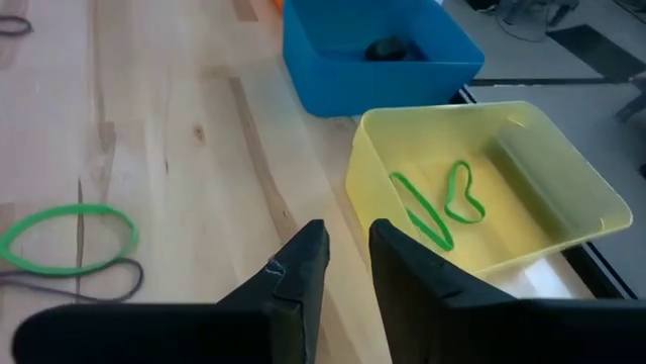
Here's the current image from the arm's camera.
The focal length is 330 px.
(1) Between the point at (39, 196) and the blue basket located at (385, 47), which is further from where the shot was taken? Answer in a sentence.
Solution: Comparing the blue basket located at (385, 47) with the point at (39, 196), the object at greater depth is the blue basket located at (385, 47).
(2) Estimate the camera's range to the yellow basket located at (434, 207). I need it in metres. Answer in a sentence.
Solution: The distance from the camera to the yellow basket located at (434, 207) is 0.278 m.
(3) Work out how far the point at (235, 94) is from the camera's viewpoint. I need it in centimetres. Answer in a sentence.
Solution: Seen from the camera, the point at (235, 94) lies at a depth of 30.4 cm.
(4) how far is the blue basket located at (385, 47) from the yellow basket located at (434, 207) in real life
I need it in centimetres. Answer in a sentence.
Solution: Going straight from the yellow basket located at (434, 207) to the blue basket located at (385, 47) covers 20.4 cm.
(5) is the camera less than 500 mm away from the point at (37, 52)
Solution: yep
